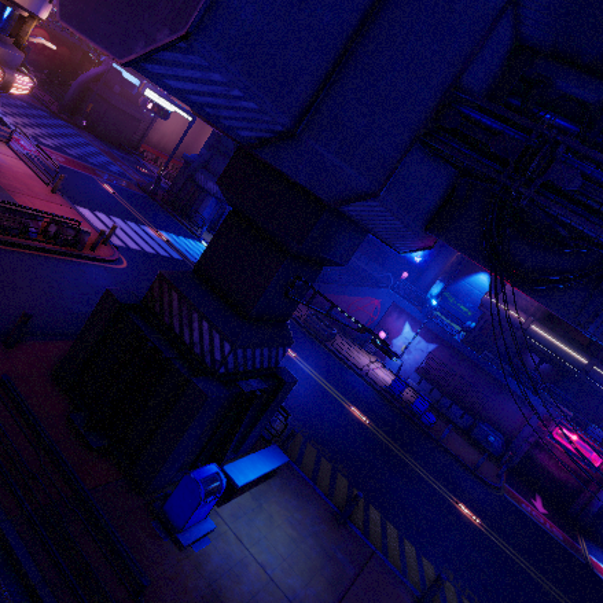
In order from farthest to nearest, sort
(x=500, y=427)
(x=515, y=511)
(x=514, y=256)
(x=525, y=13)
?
(x=500, y=427) > (x=515, y=511) > (x=514, y=256) > (x=525, y=13)

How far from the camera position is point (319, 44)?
7.02 m

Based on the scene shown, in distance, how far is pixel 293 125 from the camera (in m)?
7.80

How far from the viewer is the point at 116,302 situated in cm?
1098

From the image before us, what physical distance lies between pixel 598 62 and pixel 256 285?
8.56 metres

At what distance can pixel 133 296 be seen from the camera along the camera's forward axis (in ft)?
38.2

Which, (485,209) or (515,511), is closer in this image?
(485,209)

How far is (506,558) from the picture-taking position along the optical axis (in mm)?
17498

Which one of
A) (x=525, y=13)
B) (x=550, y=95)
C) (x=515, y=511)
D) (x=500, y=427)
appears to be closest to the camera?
(x=525, y=13)

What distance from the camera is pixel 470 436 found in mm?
29112

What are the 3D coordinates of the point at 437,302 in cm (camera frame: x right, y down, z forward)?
(946, 3, 2963)

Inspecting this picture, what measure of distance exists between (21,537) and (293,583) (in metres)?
5.55

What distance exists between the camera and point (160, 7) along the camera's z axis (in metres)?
5.59

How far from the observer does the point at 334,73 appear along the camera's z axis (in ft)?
24.9

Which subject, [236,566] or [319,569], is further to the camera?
[319,569]

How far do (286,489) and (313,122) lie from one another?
10097mm

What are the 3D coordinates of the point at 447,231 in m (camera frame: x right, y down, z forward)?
(4.06, -1.97, 11.76)

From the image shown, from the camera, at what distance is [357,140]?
8.15m

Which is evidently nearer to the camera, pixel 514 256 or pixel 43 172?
pixel 514 256

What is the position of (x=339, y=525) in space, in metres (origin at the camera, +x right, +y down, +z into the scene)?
(1.17, 6.39, 13.04)

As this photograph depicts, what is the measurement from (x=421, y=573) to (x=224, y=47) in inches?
580

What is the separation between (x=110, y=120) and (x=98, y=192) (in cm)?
2183

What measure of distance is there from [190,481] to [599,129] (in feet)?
37.0
